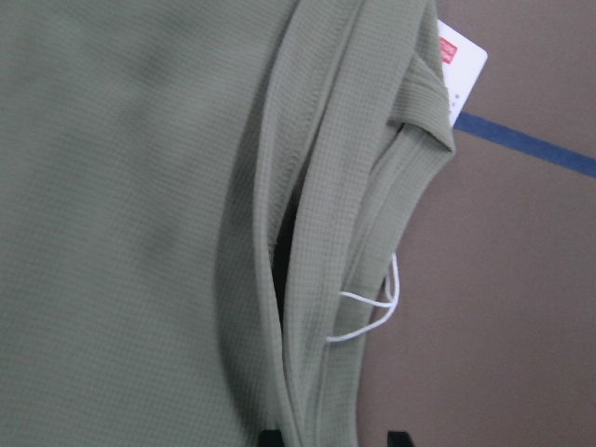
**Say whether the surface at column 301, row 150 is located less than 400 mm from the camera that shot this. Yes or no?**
Yes.

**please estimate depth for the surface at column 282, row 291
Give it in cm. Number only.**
16.8

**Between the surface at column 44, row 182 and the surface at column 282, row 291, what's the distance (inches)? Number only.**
3.7

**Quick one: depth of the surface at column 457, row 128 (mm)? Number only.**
202

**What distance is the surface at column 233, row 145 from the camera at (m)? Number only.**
0.170

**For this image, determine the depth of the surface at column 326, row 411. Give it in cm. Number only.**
16.8

